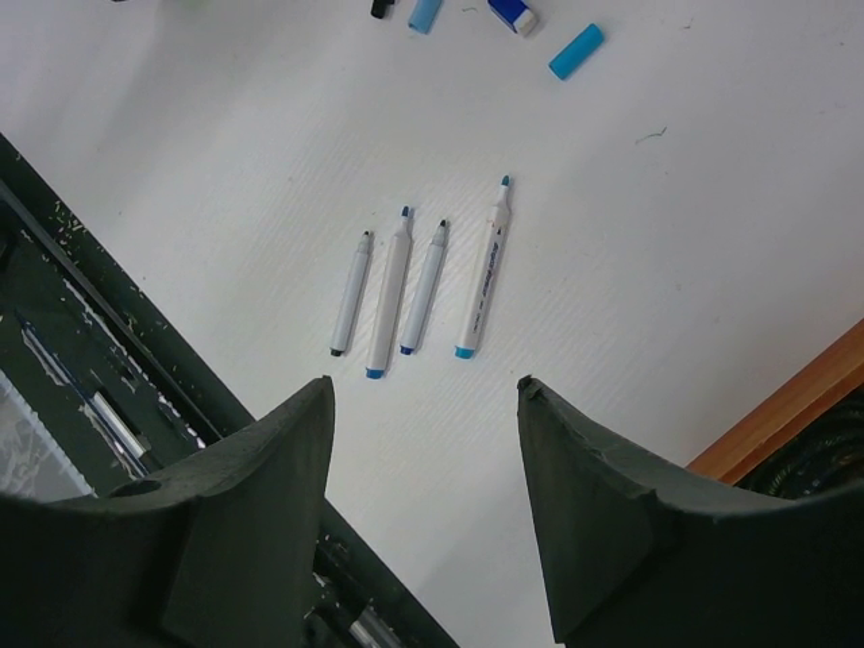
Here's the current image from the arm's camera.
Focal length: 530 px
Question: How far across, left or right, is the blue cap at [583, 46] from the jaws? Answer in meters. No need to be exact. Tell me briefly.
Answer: Around 0.09 m to the right.

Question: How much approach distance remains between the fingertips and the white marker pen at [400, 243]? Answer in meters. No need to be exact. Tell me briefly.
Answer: 0.17 m in the pointing direction.

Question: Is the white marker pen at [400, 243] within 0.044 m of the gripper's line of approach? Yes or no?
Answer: No.

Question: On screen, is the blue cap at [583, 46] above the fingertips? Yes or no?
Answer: Yes.

